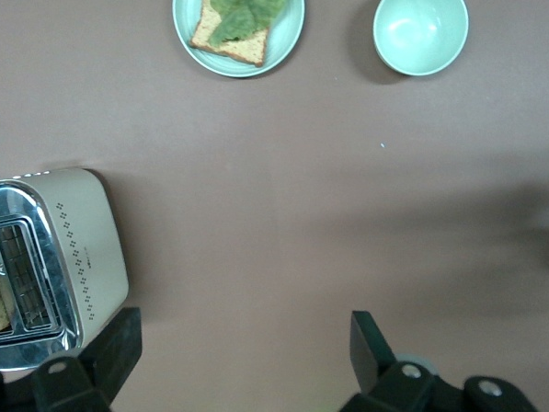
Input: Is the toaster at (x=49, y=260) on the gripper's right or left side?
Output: left
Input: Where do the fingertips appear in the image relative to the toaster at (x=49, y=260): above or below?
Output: below
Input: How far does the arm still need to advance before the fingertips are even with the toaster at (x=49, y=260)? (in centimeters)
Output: 27.5
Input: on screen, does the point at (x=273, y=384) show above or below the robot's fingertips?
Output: below
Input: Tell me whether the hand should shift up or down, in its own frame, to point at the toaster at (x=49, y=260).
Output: down
